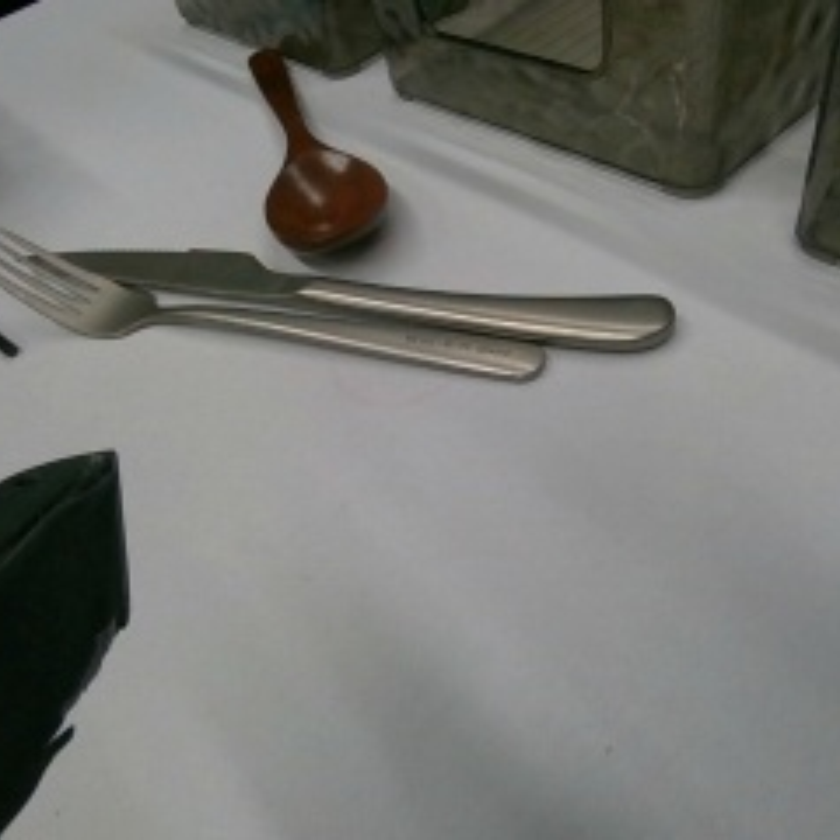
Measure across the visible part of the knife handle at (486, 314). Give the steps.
True size ≈ 9.6 cm
Edge pixels: (333, 306), (672, 324)
Size in the image = √((672 - 333)² + (324 - 306)²) = 339 px
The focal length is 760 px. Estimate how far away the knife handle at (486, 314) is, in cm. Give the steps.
Distance from the camera = focal length · true size / size in the image = 760 · 9.6 / 339 = 21.5 cm
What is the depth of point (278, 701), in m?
0.157
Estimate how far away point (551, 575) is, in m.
0.163
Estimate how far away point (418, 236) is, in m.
0.248
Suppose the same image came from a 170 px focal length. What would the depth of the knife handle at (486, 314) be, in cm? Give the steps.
Distance from the camera = focal length · true size / size in the image = 170 · 9.6 / 339 = 4.8 cm
